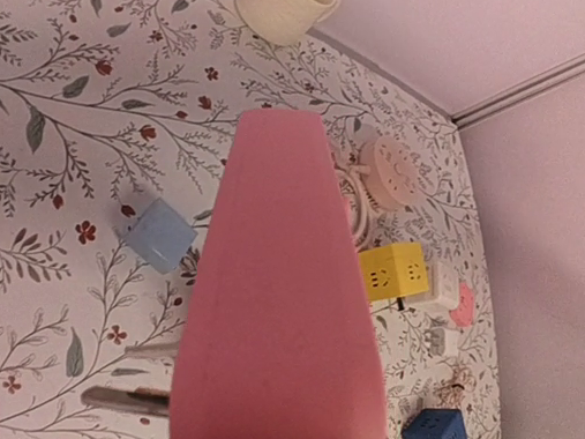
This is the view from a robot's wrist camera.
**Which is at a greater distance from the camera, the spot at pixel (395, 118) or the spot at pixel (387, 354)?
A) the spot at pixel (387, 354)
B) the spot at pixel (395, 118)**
B)

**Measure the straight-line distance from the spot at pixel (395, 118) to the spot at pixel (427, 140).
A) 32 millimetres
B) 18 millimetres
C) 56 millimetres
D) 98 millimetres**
D)

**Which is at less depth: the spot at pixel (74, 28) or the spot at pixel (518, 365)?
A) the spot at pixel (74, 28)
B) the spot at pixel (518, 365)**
A)

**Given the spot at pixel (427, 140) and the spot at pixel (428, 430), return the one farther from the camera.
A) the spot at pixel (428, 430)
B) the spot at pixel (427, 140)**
B)

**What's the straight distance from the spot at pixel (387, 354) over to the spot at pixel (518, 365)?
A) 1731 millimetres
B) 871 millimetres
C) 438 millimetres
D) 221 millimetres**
C)

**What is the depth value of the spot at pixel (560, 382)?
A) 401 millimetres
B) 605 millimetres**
B)

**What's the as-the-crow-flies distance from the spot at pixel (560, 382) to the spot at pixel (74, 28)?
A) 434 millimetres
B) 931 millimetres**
B)

